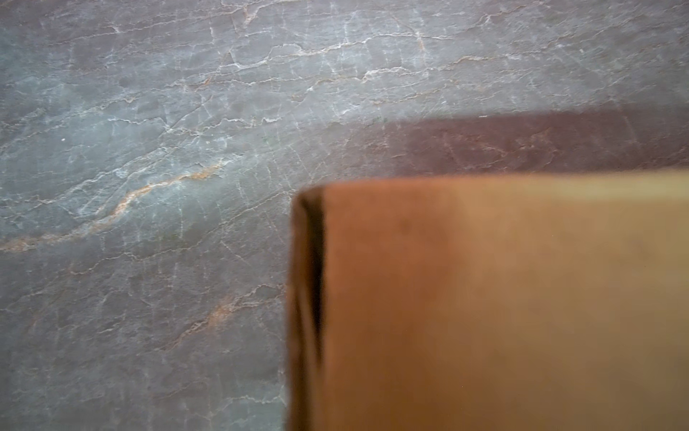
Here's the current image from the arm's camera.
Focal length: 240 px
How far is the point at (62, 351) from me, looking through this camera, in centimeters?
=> The depth is 15.4 centimeters.
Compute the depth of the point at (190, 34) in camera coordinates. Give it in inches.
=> I'd say 9.5 inches.
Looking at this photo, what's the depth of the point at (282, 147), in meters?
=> Maybe 0.194 meters.
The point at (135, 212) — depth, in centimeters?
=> Around 18.2 centimeters.
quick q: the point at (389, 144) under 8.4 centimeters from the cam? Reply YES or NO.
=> NO
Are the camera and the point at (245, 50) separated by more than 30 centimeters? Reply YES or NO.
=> NO
